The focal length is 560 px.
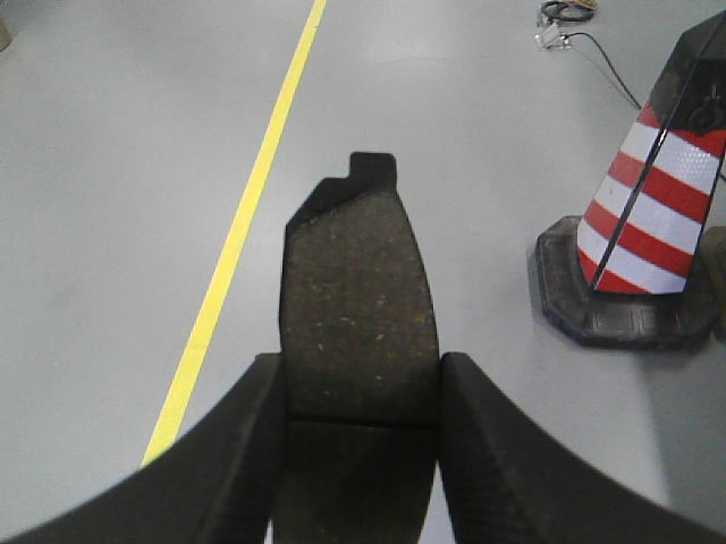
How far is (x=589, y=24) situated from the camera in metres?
2.088

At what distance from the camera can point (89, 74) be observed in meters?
2.177

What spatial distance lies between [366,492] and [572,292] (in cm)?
123.0

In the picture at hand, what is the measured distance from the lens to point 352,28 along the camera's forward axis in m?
2.229

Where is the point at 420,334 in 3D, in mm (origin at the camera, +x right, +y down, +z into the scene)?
(13, 17, 123)

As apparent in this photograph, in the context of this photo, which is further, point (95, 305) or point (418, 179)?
point (418, 179)

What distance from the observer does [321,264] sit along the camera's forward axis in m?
0.124

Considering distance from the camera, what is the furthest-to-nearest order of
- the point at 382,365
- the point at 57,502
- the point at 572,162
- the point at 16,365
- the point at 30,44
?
1. the point at 30,44
2. the point at 572,162
3. the point at 16,365
4. the point at 57,502
5. the point at 382,365

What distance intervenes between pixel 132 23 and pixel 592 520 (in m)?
2.778

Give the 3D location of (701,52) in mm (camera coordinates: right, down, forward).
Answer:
(526, -316, 871)

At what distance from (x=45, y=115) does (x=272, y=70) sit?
0.821 m

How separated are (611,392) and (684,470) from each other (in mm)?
184

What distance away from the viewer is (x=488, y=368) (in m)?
1.217

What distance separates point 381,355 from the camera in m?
0.122

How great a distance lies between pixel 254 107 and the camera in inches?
76.11

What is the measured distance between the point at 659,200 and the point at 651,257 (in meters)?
0.142

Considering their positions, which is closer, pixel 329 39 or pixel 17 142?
pixel 17 142

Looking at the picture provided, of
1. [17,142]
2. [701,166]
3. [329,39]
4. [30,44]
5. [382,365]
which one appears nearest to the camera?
[382,365]

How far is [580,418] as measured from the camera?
113.1 cm

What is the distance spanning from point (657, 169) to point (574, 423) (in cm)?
51.5

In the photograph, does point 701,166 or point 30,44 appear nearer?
point 701,166

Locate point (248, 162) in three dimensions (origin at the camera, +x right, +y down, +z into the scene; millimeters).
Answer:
(-349, -290, 1739)

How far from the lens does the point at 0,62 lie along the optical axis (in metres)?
2.307
